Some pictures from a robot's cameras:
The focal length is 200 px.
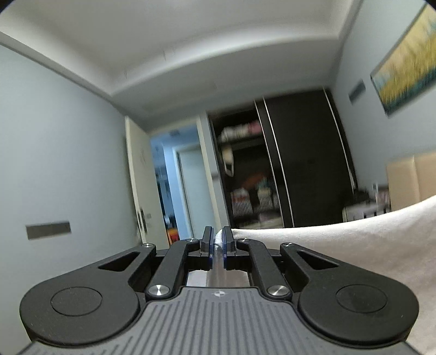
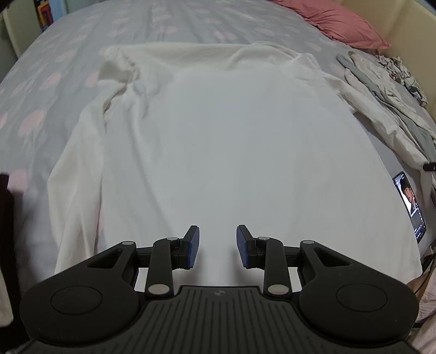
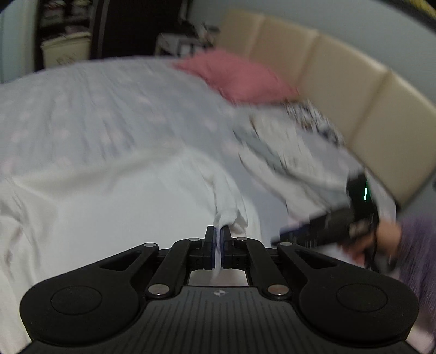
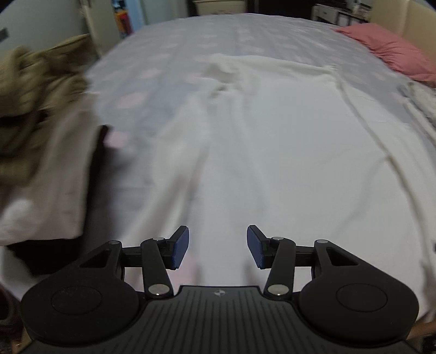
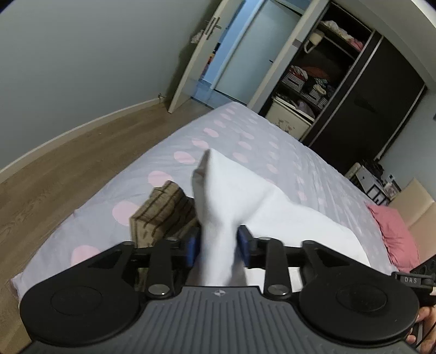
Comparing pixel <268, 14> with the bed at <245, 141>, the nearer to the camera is the bed at <245, 141>.
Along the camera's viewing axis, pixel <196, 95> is 9.5 feet out.
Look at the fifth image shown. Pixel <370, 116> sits 6.6 feet from the camera.
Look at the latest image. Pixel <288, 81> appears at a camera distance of 7.7 feet.
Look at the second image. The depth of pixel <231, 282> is 0.7 feet.
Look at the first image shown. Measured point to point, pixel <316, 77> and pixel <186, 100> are 6.1 feet apart.
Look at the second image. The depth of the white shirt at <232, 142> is 1.0 feet.
